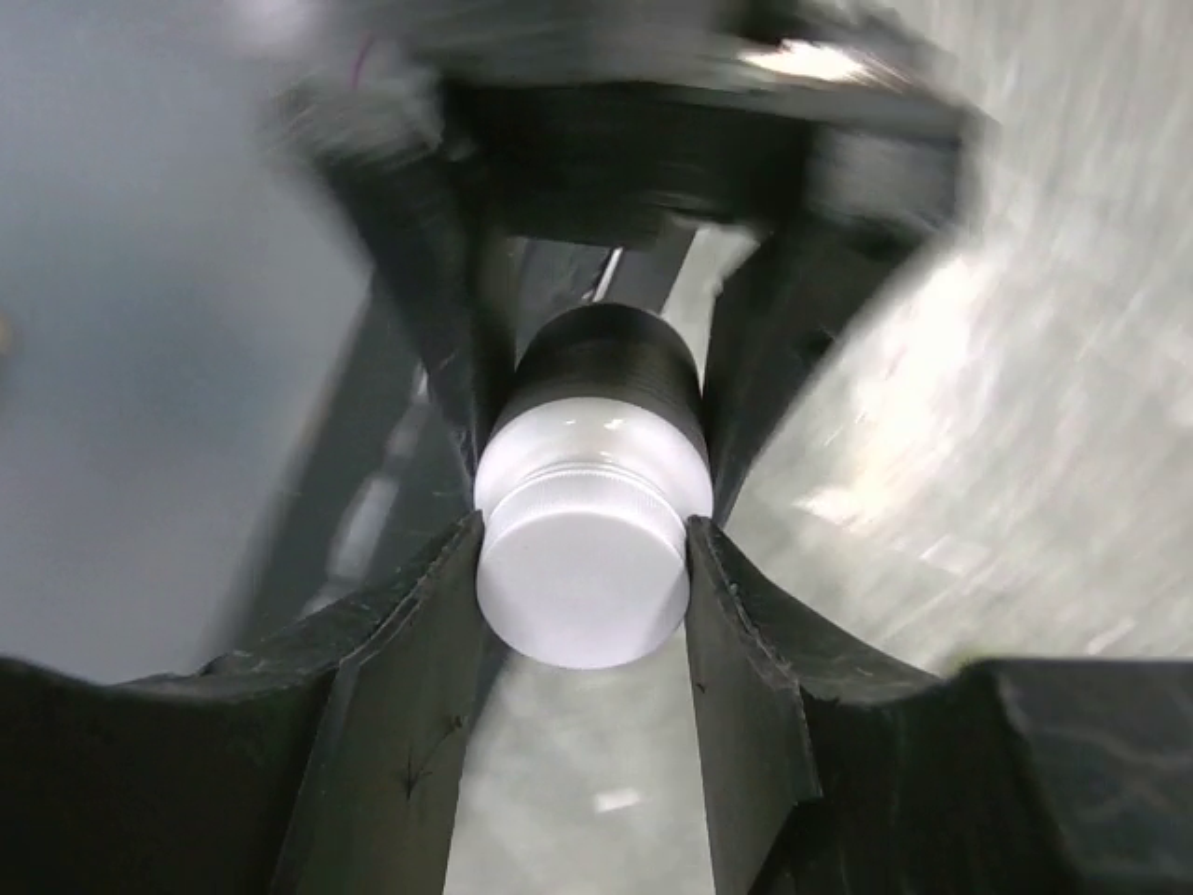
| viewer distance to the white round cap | 12.8 cm |
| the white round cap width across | 3.5 cm |
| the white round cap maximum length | 5.1 cm |
